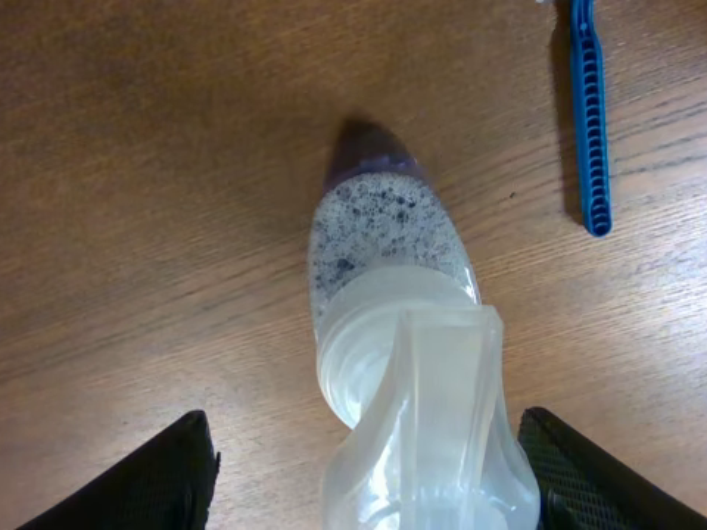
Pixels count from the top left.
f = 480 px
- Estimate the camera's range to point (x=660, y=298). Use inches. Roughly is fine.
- About 9 inches from the camera.
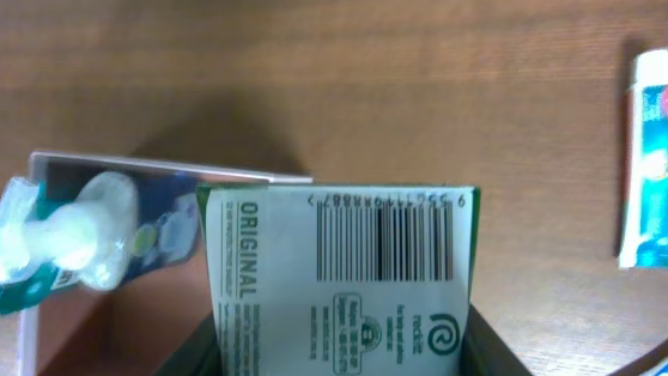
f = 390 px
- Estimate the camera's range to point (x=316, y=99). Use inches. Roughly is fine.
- About 13 inches from the camera.
